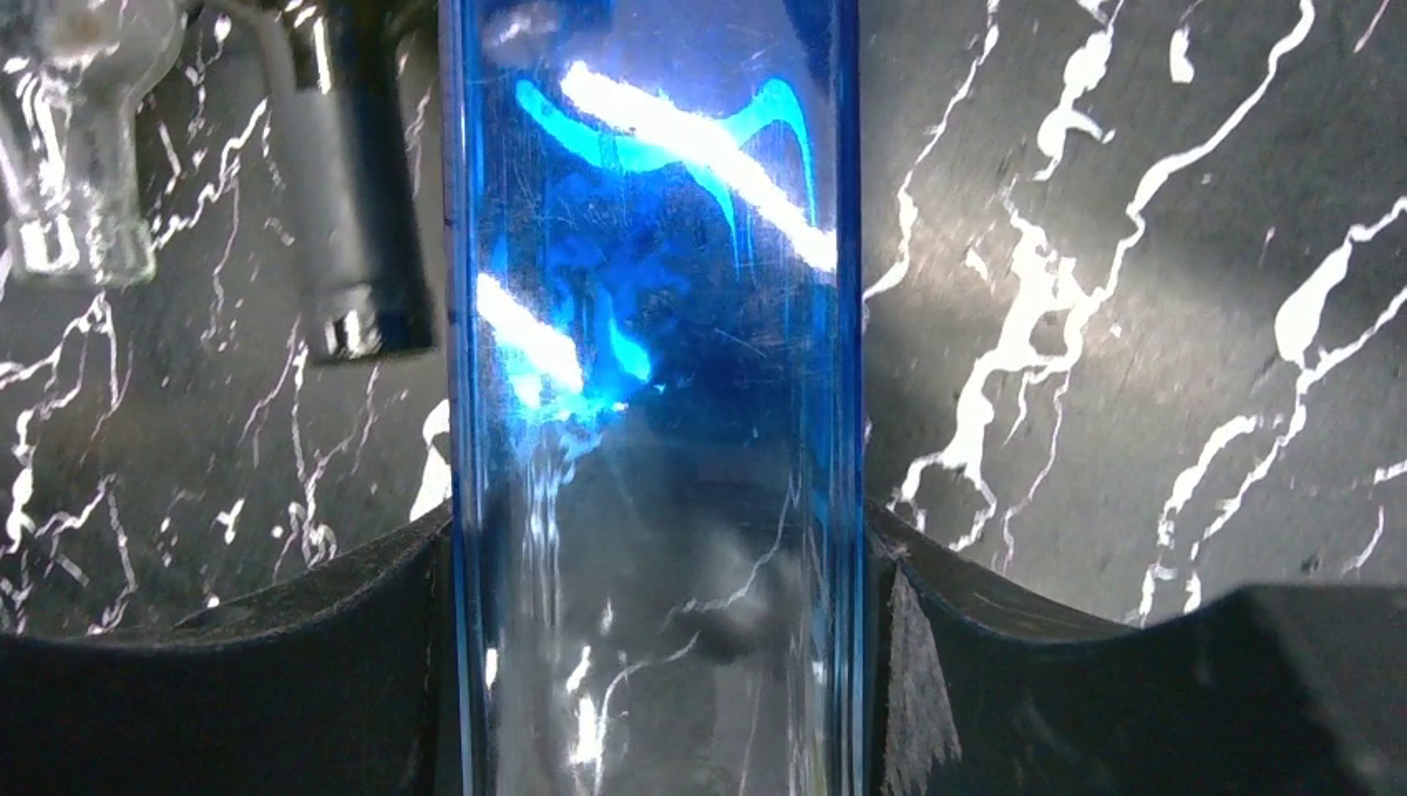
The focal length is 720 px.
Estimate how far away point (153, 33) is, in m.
0.202
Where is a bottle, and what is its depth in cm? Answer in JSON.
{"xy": [652, 173], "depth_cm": 9.9}
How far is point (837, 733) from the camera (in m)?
0.105
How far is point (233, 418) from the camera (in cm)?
24.6
